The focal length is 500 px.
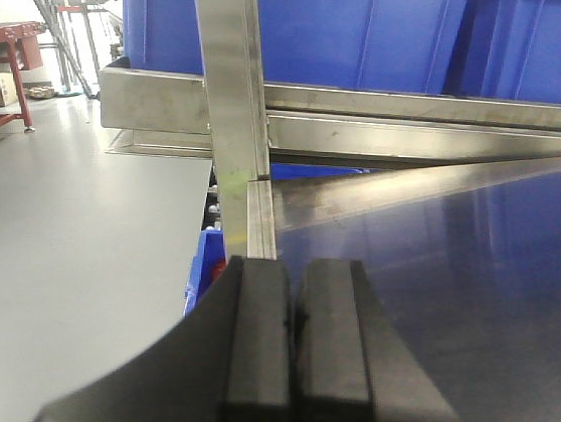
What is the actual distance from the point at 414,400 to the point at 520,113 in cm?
62.1

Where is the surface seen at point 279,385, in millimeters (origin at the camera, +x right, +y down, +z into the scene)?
(0, 26, 76)

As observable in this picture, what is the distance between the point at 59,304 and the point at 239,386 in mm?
1696

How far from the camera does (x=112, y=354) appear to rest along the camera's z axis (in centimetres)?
138.1

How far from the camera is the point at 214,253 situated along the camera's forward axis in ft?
3.37

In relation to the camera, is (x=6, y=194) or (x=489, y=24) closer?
(x=489, y=24)

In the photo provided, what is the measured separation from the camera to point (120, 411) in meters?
0.06

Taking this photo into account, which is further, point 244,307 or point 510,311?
point 510,311

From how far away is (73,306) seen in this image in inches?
62.57

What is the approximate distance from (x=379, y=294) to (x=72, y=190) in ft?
7.84

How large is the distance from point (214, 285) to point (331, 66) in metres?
0.60

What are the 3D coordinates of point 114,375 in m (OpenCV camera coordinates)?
(-0.026, 0.026, 0.081)

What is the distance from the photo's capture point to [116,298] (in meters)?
1.61

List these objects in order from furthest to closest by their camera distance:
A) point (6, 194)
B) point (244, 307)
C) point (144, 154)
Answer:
point (6, 194) → point (144, 154) → point (244, 307)

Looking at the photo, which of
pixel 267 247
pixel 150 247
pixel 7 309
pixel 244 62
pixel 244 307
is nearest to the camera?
pixel 244 307

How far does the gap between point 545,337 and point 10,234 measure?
7.166 ft

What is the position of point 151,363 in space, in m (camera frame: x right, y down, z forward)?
(-0.019, 0.023, 0.077)

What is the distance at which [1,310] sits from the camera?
1587mm

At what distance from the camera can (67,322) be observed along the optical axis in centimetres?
151.4

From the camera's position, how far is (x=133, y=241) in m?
1.95

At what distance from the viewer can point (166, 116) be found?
0.58 m

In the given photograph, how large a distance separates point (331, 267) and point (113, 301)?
1610 mm

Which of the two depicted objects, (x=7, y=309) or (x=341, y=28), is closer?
(x=341, y=28)
